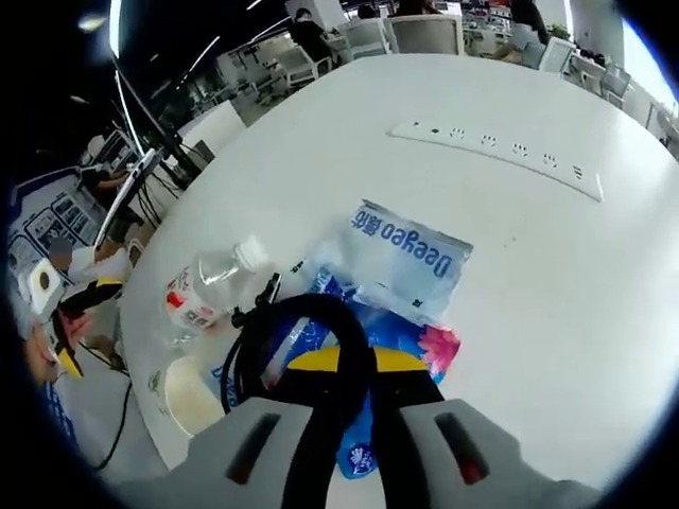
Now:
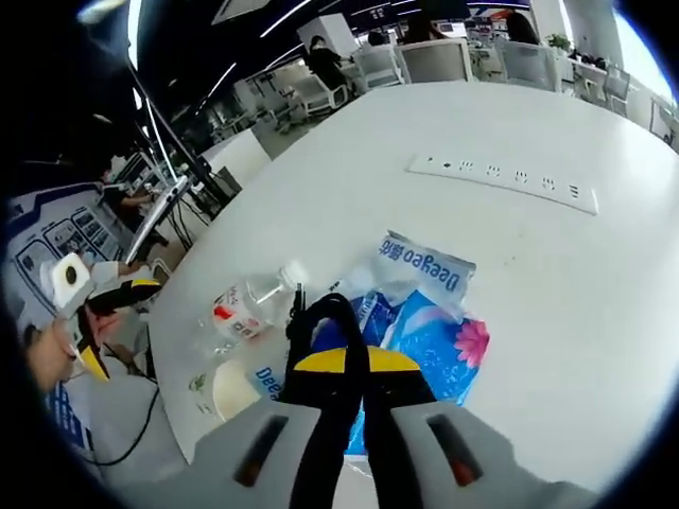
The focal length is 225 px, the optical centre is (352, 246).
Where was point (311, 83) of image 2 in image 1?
[295, 54]
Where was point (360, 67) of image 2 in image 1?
[346, 39]
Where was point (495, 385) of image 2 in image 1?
[491, 394]
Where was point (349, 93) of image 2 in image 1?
[334, 65]
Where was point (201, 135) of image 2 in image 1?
[180, 110]
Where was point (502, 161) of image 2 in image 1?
[498, 132]
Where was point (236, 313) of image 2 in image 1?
[187, 300]
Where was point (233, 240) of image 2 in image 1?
[198, 214]
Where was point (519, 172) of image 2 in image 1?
[517, 144]
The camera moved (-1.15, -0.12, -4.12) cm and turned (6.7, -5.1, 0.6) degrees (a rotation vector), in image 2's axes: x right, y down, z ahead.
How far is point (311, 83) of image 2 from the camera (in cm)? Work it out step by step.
Same point in image 1: (295, 54)
Lens distortion: too large to triangulate
Depth ≈ 232.7 cm
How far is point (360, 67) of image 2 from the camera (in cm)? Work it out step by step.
Same point in image 1: (346, 39)
Lens distortion: too large to triangulate
Depth ≈ 200.2 cm
